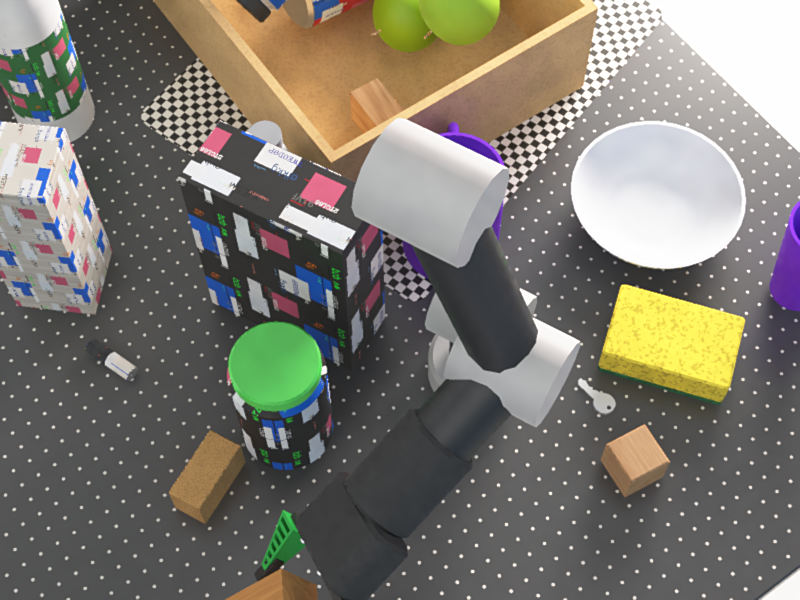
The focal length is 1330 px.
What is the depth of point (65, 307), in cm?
121.9
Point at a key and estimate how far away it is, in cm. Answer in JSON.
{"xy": [598, 398], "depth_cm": 118.0}
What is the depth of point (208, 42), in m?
1.298
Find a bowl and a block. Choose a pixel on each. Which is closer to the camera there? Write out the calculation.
Bowl: pixel (658, 195), depth ≈ 127.9 cm
Block: pixel (634, 460), depth ≈ 111.5 cm
Compare the depths: 111.5 < 127.9
Closer to the camera: block
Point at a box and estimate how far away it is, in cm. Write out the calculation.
Pixel: (207, 476)
Edges: (184, 512), (230, 441)
Size in pixels = √((230 − 184)² + (512 − 441)²) = 85 px
Actual size ≈ 7.0 cm
Depth = focal length × actual size / size in pixels = 1330 × 7.0 / 85 = 109.5 cm
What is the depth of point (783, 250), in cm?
116.7
